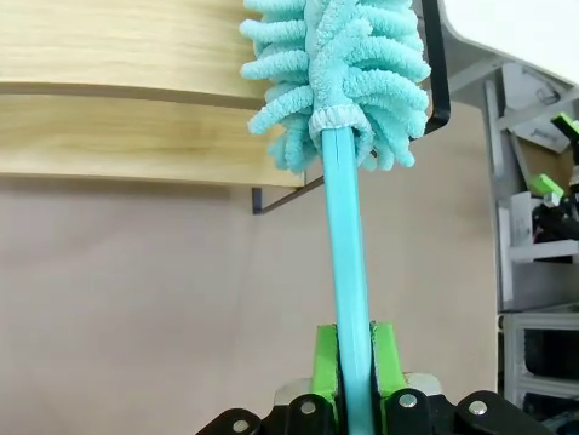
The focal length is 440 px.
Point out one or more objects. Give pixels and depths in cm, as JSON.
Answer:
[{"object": "fluffy turquoise microfibre duster", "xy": [334, 34], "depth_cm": 12.6}]

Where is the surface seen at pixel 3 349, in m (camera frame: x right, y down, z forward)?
(-0.336, 0.150, 0.420)

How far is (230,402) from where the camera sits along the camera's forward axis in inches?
19.99

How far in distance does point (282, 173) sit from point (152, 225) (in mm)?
198

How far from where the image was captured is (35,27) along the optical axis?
0.166 meters

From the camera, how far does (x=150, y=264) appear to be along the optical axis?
0.498 m

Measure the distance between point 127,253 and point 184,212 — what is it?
84 millimetres

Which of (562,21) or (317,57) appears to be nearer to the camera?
(317,57)

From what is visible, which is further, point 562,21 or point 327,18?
point 562,21

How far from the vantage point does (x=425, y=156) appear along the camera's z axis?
657 millimetres

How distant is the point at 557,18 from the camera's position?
0.912m

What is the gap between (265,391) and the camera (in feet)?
1.723

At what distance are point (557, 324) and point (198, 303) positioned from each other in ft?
5.204

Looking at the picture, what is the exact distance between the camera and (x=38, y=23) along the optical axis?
16.6 cm

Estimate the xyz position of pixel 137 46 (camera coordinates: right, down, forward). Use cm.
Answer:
(-7.0, -7.7, 18.2)

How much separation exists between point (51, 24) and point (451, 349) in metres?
0.659

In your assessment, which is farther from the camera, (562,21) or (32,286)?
(562,21)

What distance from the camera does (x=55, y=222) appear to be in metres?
0.464
